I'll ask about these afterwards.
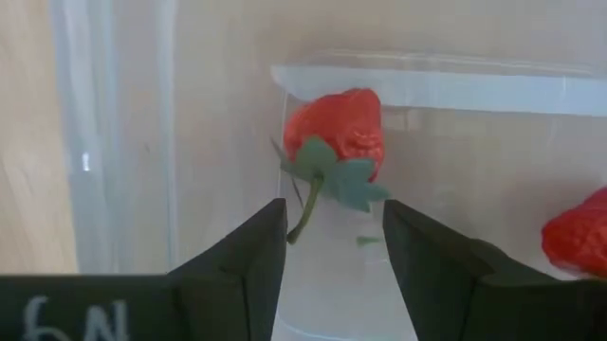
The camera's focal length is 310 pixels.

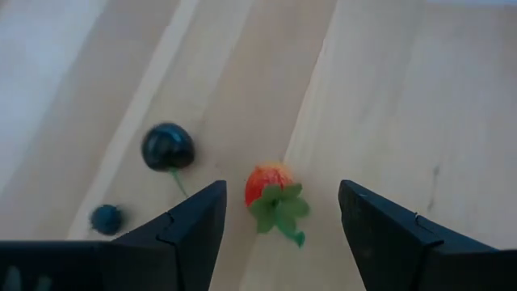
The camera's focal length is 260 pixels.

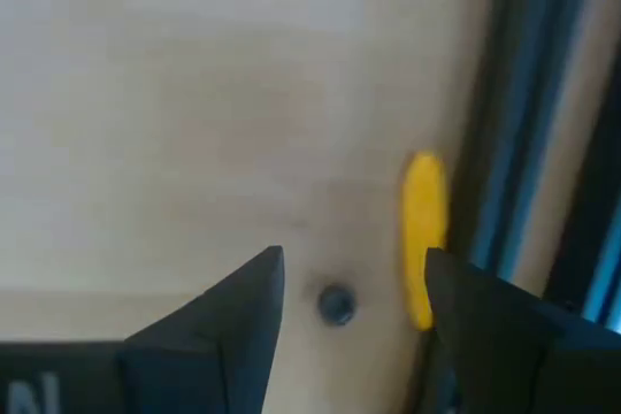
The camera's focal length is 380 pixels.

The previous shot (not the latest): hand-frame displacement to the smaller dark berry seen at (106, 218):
8 cm left, then 2 cm down, then 1 cm forward
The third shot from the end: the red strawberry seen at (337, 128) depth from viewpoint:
10 cm
